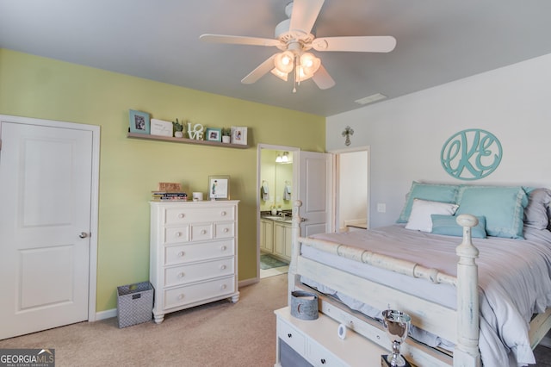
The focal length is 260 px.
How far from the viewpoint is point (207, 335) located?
2420mm

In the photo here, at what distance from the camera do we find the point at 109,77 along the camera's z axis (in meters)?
2.79

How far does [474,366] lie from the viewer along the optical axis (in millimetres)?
1078

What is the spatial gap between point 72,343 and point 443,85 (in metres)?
4.55

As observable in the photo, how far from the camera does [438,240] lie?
2152mm

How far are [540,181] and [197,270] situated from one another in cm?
346

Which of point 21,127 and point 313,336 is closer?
point 313,336

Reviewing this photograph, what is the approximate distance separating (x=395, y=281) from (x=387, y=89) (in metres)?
2.52

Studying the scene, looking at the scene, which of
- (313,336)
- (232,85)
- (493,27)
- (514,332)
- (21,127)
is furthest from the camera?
(232,85)

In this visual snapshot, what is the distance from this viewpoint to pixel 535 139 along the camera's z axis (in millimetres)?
2443

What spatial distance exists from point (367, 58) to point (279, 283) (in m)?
2.99

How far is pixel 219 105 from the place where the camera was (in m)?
3.50

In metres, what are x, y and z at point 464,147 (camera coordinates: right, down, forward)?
(2.07, -0.39, 2.88)

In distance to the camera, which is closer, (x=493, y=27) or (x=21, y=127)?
(x=493, y=27)

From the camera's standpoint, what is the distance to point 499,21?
74.4 inches

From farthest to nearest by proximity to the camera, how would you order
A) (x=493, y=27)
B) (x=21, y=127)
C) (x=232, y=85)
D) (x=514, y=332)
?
(x=232, y=85) → (x=21, y=127) → (x=493, y=27) → (x=514, y=332)

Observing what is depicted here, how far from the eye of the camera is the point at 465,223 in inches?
42.4

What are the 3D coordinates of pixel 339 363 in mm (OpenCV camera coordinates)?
(348, 973, 1424)

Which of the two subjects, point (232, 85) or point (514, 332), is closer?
point (514, 332)

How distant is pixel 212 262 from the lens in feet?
9.77

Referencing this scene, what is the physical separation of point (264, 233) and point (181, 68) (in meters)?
3.52

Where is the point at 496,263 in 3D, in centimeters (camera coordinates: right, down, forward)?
(125, 45, 149)

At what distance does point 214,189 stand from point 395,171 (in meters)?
2.40
